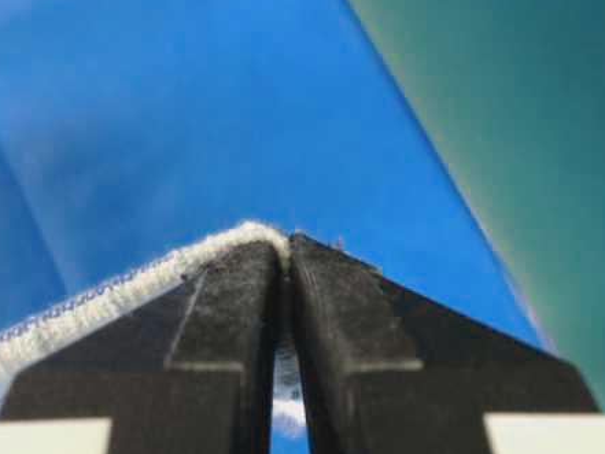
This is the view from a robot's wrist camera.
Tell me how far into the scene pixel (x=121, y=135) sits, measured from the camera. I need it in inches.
Roughly 14.9 inches

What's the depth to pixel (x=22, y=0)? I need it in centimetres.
Roughly 39.8 centimetres

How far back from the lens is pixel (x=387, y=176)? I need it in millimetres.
Roughly 386 millimetres

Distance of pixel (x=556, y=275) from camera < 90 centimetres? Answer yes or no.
Yes

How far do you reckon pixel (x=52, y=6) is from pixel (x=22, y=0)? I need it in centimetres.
Roughly 1.4 centimetres

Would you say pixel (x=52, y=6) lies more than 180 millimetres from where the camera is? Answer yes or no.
Yes

